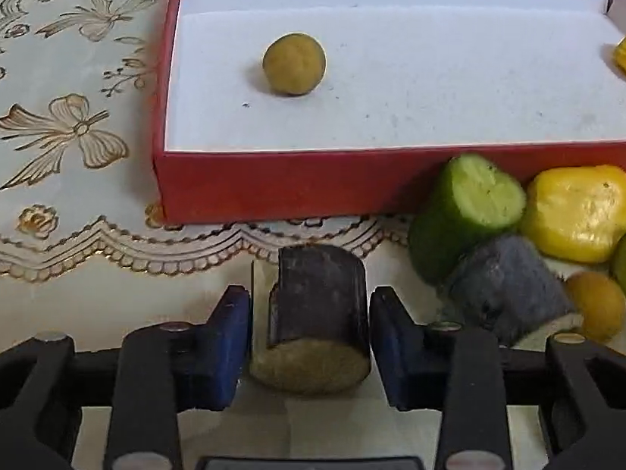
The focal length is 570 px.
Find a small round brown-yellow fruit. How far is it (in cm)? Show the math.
Pixel: (295, 61)
Edge pixels: (262, 64), (325, 64)
Apparent size = 325 - 262 = 63 px
Actual size ~ 2.9 cm
Distance from the camera = focal length * actual size / apparent size = 570 * 2.9 / 63 = 26.2 cm
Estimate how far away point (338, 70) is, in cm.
29.1
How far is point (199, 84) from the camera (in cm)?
27.4
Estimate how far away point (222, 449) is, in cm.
14.3
